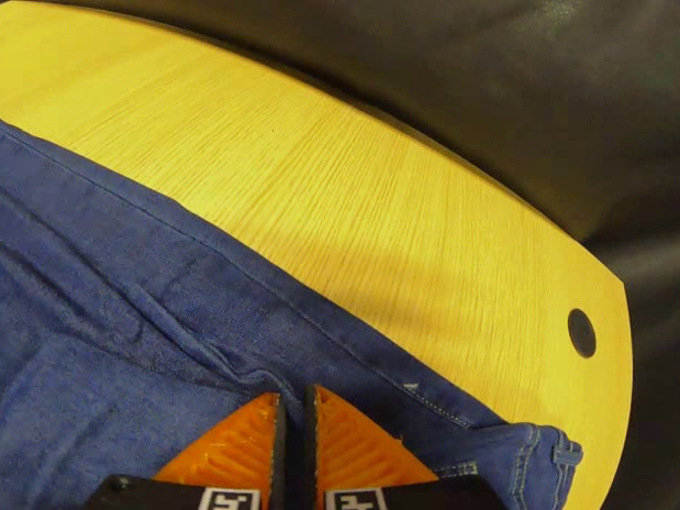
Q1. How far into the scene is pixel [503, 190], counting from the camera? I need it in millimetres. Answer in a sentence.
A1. Measured from the camera, pixel [503, 190] is 328 mm away.

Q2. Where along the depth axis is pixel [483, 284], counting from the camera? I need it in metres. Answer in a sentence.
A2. Pixel [483, 284] has a depth from the camera of 0.233 m.

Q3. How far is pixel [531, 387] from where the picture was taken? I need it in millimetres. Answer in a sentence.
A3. Looking through the camera, pixel [531, 387] is about 199 mm away.

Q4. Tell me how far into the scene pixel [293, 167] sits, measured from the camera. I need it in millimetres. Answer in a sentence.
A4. The depth of pixel [293, 167] is 225 mm.

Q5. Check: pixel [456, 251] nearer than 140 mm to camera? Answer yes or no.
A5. no

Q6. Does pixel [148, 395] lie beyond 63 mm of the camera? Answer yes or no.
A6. yes

